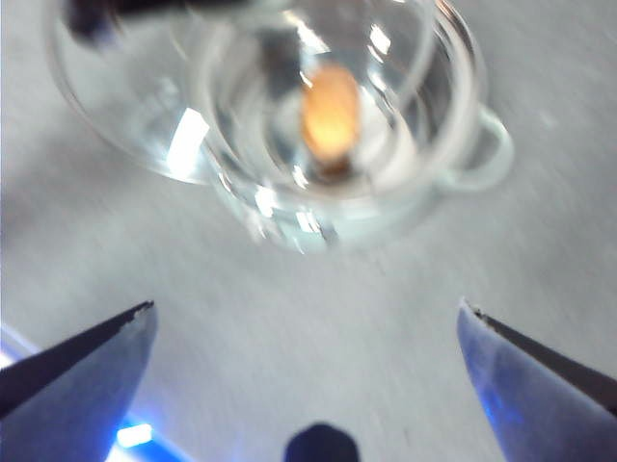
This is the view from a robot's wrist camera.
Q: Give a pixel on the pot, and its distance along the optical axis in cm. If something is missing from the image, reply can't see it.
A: <472, 164>, 48cm
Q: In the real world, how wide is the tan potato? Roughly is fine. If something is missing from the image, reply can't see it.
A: Around 5cm across.
